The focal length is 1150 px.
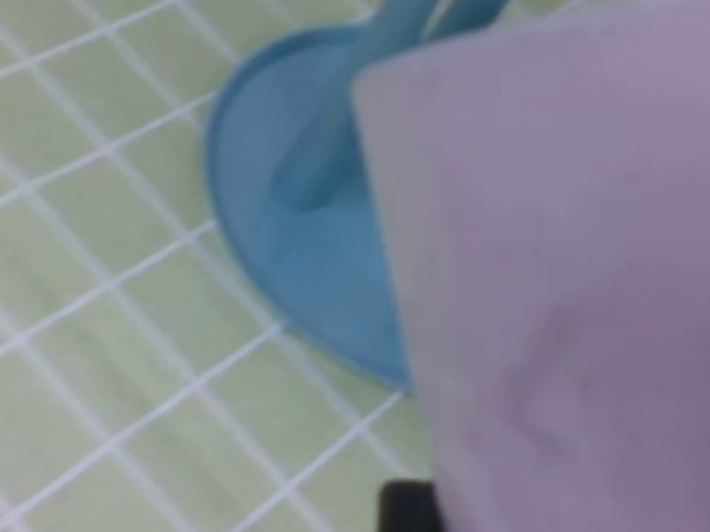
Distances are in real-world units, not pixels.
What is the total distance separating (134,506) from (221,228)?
0.115m

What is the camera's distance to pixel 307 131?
44.0cm

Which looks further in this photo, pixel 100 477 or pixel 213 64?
pixel 213 64

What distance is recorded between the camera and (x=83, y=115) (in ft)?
1.481

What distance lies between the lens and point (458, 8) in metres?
0.463

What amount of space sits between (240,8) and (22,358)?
0.202 metres

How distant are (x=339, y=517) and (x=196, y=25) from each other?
22.3 cm

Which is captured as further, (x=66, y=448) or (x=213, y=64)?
(x=213, y=64)

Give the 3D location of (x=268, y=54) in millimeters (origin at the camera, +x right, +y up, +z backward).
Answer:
(-37, 91, -493)

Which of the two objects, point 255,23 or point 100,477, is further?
point 255,23

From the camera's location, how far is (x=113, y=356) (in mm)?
403

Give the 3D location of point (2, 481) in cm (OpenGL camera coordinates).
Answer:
(-11.2, -6.9, -36.7)

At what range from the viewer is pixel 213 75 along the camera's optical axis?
487mm

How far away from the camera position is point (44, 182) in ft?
1.406

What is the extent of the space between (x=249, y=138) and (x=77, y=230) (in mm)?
86

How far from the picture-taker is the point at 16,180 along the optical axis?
0.425 m

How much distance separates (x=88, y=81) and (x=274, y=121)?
0.078 m

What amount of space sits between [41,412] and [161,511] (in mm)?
52

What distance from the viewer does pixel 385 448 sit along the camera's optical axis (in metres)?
0.427

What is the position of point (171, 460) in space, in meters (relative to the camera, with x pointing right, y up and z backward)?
(-0.062, -0.066, -0.391)

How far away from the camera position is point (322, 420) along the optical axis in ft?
1.385
